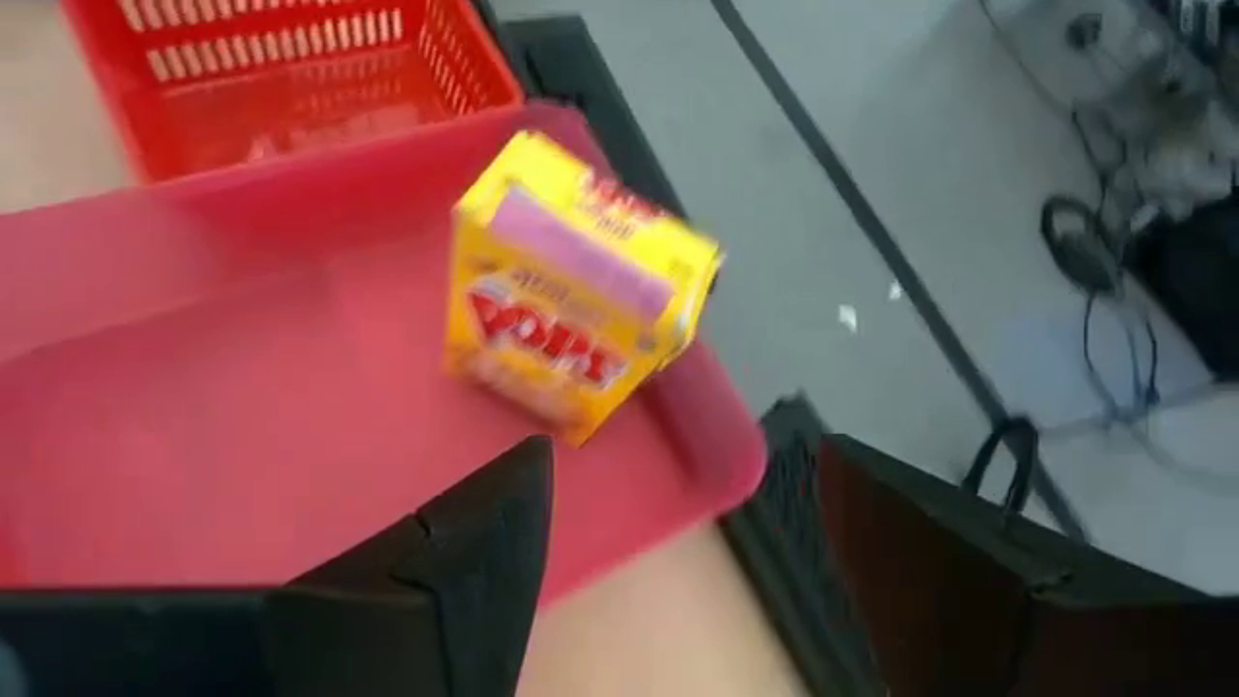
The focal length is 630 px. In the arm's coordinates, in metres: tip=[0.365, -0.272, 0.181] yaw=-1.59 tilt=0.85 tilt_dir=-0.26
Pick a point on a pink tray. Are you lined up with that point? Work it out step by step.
Pink tray: at (239, 423)
Spot straight below the gripper: (538, 574)
Gap right in the image ~ -0.124 m
Gap up in the image ~ 0.052 m
Image right, in the arm's axes = (cos(yaw), sin(yaw)) = (cos(-1.59), sin(-1.59)) = (-0.019, -1.000)
Image up, in the arm's axes = (-sin(yaw), cos(yaw)) = (1.000, -0.019)
Move = gap right * image right + gap up * image up = -0.124 * (-0.019, -1.000) + 0.052 * (1.000, -0.019) = (0.054, 0.123) m
Target = tip + move = (0.365, -0.272) + (0.054, 0.123) = (0.419, -0.149) m
Distance to move = sqrt(0.054**2 + 0.123**2) = 0.134 m
Lined up (within 0.02 m)? 0.134 >= 0.02, so no
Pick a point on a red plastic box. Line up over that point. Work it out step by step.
Red plastic box: at (242, 80)
Spot straight below the gripper: (538, 574)
Gap right in the image ~ -0.160 m
Gap up in the image ~ 0.216 m
Image right, in the arm's axes = (cos(yaw), sin(yaw)) = (cos(-1.59), sin(-1.59)) = (-0.019, -1.000)
Image up, in the arm's axes = (-sin(yaw), cos(yaw)) = (1.000, -0.019)
Move = gap right * image right + gap up * image up = -0.160 * (-0.019, -1.000) + 0.216 * (1.000, -0.019) = (0.219, 0.156) m
Target = tip + move = (0.365, -0.272) + (0.219, 0.156) = (0.584, -0.116) m
Distance to move = sqrt(0.219**2 + 0.156**2) = 0.269 m
Lined up already (within 0.02 m)? 0.269 >= 0.02, so no
